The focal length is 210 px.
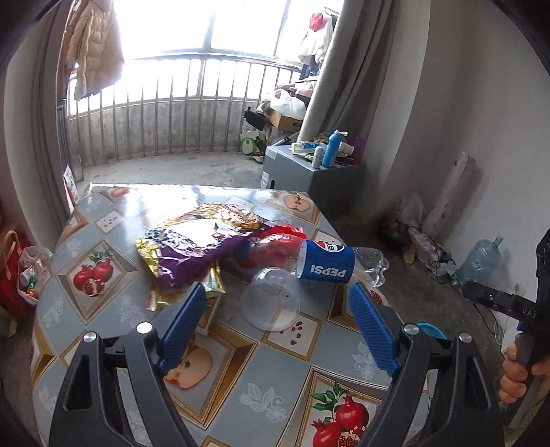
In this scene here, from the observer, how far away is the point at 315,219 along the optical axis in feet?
1.596

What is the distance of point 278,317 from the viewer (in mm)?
282

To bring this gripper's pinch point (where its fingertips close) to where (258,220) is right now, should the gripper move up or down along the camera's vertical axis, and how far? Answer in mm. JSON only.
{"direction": "up", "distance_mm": 54}

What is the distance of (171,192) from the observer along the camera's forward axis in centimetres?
47.6

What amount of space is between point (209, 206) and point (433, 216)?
156.7cm

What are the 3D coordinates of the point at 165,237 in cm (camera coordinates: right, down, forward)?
(-17.1, 0.8, 29.9)

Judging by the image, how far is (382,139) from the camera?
1.181 meters

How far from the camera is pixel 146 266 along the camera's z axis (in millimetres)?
299

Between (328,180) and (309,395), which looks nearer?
(309,395)

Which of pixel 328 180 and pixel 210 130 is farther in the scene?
pixel 210 130

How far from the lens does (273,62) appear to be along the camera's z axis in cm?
164.9

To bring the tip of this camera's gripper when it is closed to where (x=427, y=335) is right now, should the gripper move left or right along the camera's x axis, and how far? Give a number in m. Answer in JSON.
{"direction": "right", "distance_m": 0.062}

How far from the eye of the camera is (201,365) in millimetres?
206

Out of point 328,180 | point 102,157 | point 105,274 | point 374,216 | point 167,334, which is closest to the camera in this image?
point 167,334

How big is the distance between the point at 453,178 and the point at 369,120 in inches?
28.88

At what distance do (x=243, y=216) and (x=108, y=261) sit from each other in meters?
0.262

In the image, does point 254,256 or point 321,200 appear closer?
point 254,256

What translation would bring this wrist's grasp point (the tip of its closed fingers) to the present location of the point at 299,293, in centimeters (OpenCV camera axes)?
(3.9, 6.1, 19.0)

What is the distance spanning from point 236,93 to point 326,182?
151.2 centimetres

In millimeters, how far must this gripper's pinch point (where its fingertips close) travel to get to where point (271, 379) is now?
162

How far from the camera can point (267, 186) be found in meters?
1.226

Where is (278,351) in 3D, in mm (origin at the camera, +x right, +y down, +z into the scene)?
(5, 153, 241)

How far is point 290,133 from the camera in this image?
5.082ft

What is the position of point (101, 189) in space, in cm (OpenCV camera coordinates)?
(-48.7, -11.8, 44.0)

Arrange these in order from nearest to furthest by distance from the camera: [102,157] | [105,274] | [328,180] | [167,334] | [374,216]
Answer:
[167,334] < [105,274] < [328,180] < [374,216] < [102,157]

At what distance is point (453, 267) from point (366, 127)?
45.88 inches

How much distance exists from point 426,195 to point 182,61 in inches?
97.19
